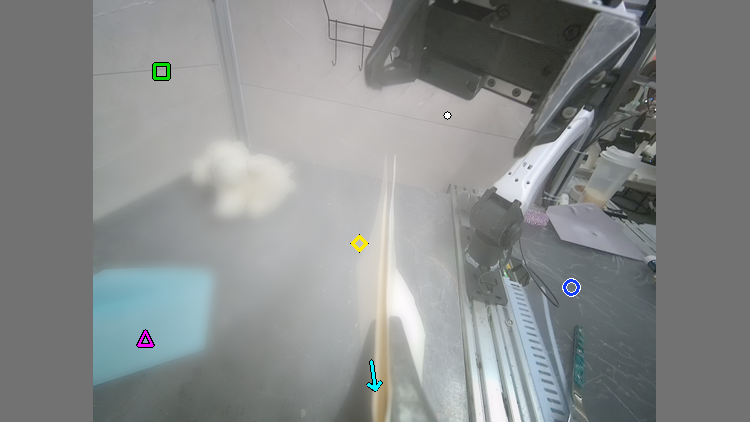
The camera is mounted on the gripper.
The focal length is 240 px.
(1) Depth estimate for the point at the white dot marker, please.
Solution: ~66.0 centimeters
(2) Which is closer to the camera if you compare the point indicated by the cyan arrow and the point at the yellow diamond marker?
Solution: the point indicated by the cyan arrow
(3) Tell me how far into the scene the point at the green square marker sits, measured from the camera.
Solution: ~56.0 centimeters
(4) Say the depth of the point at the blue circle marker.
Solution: ~47.2 centimeters
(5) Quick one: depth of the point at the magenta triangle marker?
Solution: ~33.2 centimeters
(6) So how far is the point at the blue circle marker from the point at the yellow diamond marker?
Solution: ~44.6 centimeters
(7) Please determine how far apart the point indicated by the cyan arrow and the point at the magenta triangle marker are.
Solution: ~41.5 centimeters
